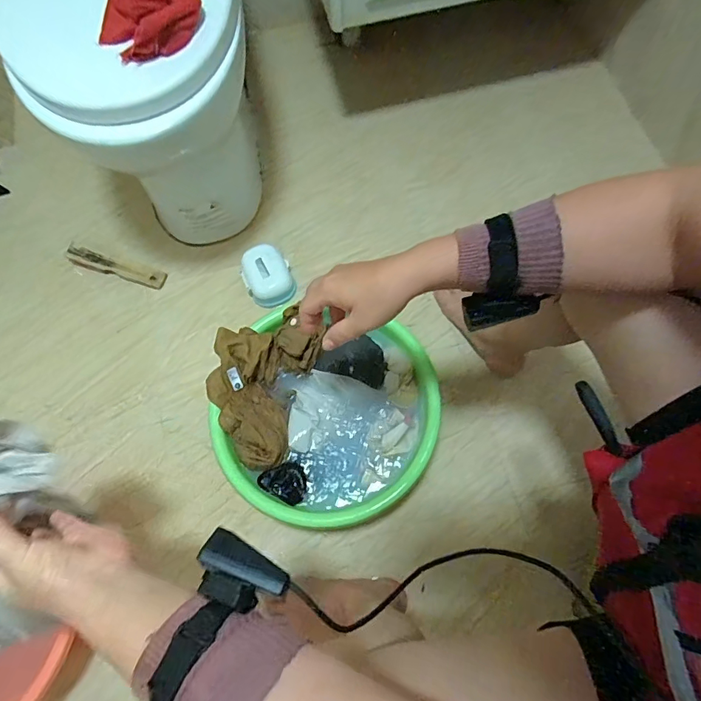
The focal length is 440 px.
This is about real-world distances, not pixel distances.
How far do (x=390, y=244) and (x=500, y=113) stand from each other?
41.6cm

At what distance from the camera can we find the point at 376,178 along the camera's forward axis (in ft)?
3.377

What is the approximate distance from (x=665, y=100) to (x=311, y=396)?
0.998m

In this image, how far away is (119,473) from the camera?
792 millimetres

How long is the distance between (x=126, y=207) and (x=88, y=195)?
0.312 feet

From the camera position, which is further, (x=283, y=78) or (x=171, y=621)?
(x=283, y=78)

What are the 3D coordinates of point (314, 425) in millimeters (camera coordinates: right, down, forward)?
(-59, 123, 716)

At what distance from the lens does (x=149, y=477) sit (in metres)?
0.794

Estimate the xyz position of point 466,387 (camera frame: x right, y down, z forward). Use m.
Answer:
(0.224, 0.071, 0.840)

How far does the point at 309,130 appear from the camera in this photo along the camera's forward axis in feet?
3.590

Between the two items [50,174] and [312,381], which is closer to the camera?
[312,381]

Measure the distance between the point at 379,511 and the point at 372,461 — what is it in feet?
0.247

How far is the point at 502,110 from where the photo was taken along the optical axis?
102.8 centimetres

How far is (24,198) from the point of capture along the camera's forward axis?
3.320 feet

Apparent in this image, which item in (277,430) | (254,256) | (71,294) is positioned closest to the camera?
(277,430)

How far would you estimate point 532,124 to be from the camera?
1.035 m

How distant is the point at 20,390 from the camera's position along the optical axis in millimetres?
930

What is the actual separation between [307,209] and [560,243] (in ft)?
2.464

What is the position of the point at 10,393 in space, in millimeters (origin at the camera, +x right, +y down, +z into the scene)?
(-728, 92, 935)

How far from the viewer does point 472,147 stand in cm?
103.9

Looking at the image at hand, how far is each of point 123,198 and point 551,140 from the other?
40.21 inches

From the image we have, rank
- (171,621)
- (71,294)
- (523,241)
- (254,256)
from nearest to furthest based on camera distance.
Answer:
(171,621), (523,241), (254,256), (71,294)

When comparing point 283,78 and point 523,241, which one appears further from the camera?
point 283,78
